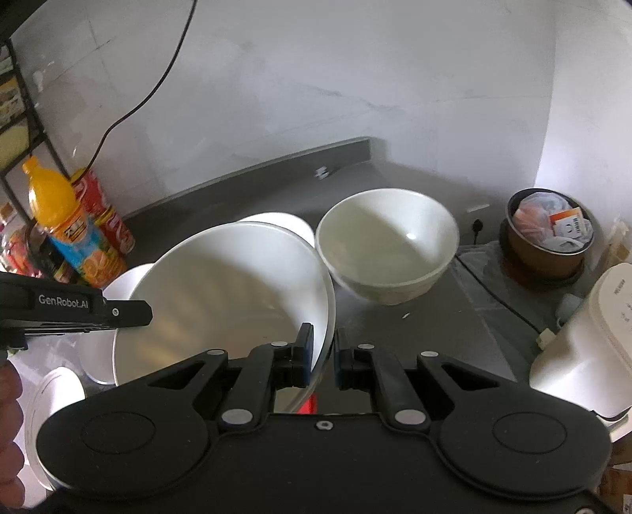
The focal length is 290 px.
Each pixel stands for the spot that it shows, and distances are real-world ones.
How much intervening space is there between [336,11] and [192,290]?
18.54 inches

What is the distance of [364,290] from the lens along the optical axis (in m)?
0.275

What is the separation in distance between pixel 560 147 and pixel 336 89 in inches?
24.34

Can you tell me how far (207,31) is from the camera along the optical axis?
1.070 ft

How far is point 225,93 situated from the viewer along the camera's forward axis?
0.411 m

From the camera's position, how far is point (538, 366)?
1.293 feet

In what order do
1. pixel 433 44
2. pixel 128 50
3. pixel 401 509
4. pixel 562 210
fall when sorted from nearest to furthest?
pixel 401 509 → pixel 128 50 → pixel 433 44 → pixel 562 210

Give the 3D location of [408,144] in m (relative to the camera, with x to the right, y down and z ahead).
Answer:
(0.173, -0.244, 0.558)

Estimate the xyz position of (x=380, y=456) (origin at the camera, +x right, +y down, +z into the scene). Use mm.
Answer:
(10, 36, 45)

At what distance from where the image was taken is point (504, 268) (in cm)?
58.4

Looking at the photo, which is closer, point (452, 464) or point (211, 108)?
point (452, 464)

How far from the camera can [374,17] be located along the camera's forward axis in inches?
14.29

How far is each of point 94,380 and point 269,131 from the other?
0.482 metres

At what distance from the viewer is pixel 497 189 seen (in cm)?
69.6

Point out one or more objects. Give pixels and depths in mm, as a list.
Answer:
- deeper bowl [387, 257]: 371 mm

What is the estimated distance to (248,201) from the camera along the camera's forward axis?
0.520 meters

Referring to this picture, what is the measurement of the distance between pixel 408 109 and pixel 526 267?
413mm

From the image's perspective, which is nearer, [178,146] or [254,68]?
[254,68]
